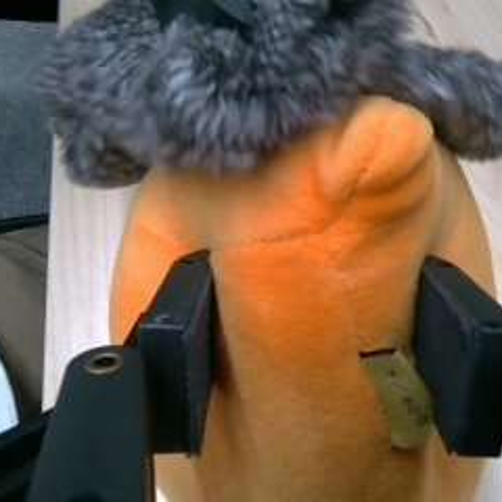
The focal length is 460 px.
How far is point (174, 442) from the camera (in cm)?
7.3
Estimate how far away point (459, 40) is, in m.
0.328
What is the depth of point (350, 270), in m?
0.087
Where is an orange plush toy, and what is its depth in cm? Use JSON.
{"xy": [304, 260], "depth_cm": 9.4}
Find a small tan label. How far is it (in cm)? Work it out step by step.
Location: (402, 402)
Edge pixels: (386, 350), (419, 445)
Size in the image = √((419 − 386)² + (445 − 350)²) = 101 px
True size ≈ 1.9 cm
Depth = focal length × true size / size in the image = 460 × 1.9 / 101 = 8.7 cm
